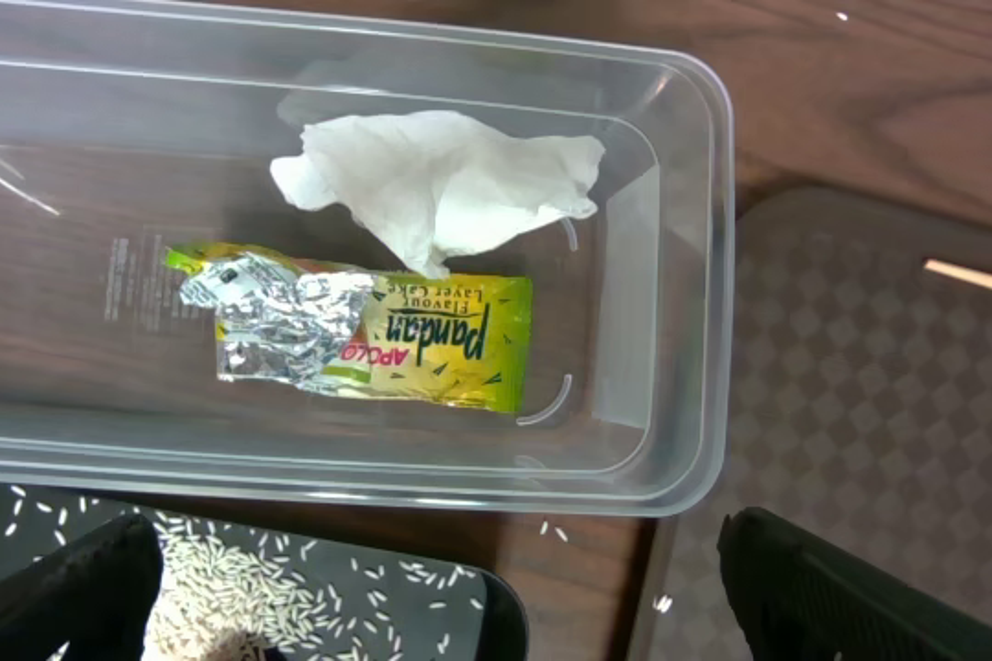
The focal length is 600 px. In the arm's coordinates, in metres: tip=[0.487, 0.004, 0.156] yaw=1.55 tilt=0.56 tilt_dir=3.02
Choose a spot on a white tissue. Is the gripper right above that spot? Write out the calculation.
White tissue: at (447, 184)
Where the gripper would land: (422, 482)
Error right in the image ≈ 0.008 m
Error up in the image ≈ 0.095 m
Image right, in the arm's axes = (cos(yaw), sin(yaw)) = (cos(1.55), sin(1.55)) = (0.021, 1.000)
Image up, in the arm's axes = (-sin(yaw), cos(yaw)) = (-1.000, 0.021)
Move = error right × image right + error up × image up = 0.008 × (0.021, 1.000) + 0.095 × (-1.000, 0.021) = (-0.095, 0.010) m
Target = tip + move = (0.487, 0.004) + (-0.095, 0.010) = (0.392, 0.014) m
Length of the move = √((-0.095)² + 0.010²) = 0.096 m
Lined up (within 0.02 m)? 0.096 ≥ 0.02, so no
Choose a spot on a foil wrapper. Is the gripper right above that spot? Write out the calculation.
Foil wrapper: at (287, 311)
Where the gripper would land: (422, 482)
Error right in the image ≈ -0.048 m
Error up in the image ≈ 0.053 m
Image right, in the arm's axes = (cos(yaw), sin(yaw)) = (cos(1.55), sin(1.55)) = (0.021, 1.000)
Image up, in the arm's axes = (-sin(yaw), cos(yaw)) = (-1.000, 0.021)
Move = error right × image right + error up × image up = -0.048 × (0.021, 1.000) + 0.053 × (-1.000, 0.021) = (-0.054, -0.047) m
Target = tip + move = (0.487, 0.004) + (-0.054, -0.047) = (0.433, -0.043) m
Length of the move = √((-0.054)² + (-0.047)²) = 0.072 m
Lined up (within 0.02 m)? 0.072 ≥ 0.02, so no
